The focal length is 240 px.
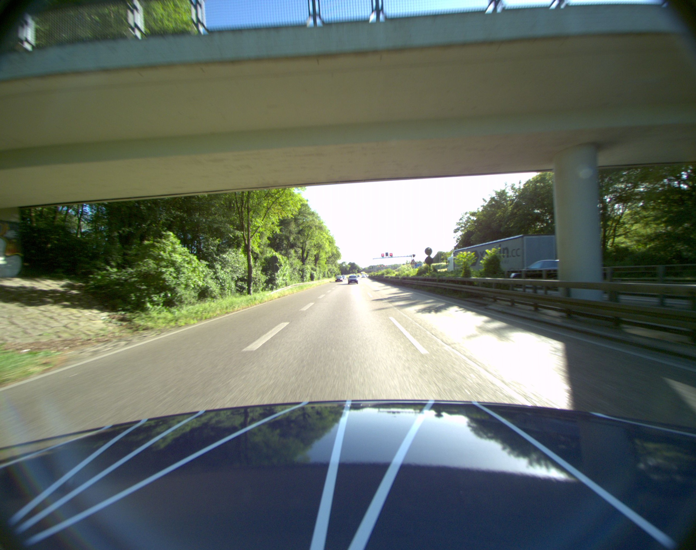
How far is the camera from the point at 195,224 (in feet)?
49.4

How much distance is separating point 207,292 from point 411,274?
67.5 ft

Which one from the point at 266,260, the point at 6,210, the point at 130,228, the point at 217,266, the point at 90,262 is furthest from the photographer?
the point at 266,260

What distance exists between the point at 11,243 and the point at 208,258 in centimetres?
838

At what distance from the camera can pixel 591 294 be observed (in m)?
6.02

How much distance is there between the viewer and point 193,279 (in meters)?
13.6

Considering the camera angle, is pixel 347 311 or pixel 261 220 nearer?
pixel 347 311

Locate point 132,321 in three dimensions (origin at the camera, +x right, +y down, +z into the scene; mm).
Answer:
(-9261, 1852, 10441)

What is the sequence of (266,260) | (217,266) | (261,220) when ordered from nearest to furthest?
(217,266), (261,220), (266,260)

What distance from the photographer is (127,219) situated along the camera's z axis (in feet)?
46.2

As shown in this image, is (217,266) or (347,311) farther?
(217,266)

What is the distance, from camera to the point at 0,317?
303 inches

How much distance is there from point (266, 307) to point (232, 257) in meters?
8.42

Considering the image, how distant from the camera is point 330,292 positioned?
23.8m

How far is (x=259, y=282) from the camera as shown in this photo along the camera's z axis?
2310 cm

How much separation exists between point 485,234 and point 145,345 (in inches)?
1857

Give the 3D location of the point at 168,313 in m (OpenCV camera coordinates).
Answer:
(-8.78, 1.75, 11.87)

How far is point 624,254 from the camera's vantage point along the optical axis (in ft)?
75.4

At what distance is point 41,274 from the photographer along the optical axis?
37.2 ft

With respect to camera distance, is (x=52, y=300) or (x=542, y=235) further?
(x=542, y=235)

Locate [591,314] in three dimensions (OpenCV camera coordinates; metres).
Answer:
(5.84, 0.88, 5.90)

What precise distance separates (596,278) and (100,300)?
19.1m

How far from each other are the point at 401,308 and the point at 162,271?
38.3 ft
